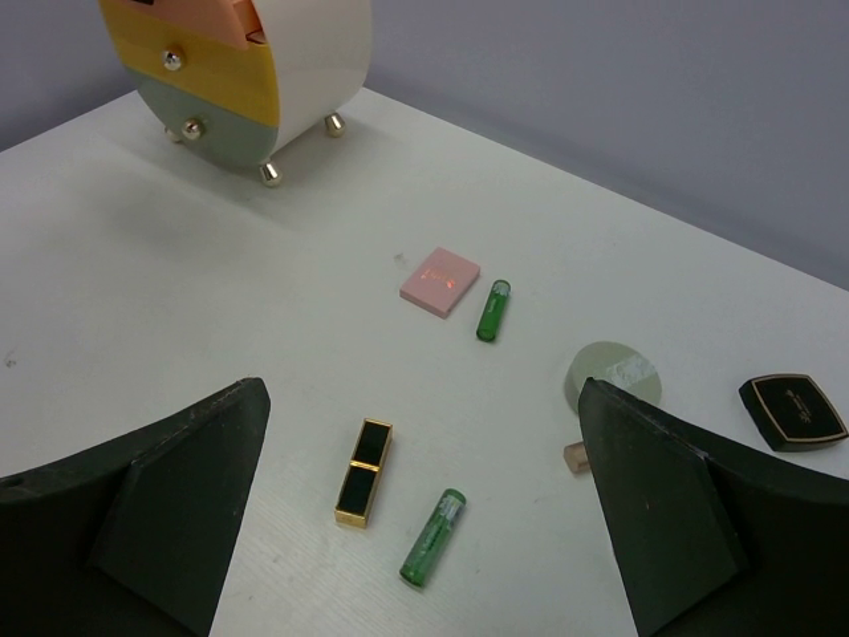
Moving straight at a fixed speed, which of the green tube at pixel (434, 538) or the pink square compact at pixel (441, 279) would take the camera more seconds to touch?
The pink square compact
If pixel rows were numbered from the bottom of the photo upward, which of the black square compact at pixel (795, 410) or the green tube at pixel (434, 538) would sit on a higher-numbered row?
The black square compact
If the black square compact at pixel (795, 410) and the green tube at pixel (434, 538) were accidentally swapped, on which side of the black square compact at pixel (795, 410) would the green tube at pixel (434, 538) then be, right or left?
Right
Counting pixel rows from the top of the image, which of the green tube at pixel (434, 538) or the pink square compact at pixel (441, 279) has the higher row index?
The green tube
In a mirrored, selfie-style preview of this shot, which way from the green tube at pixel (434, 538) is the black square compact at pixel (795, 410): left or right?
Left
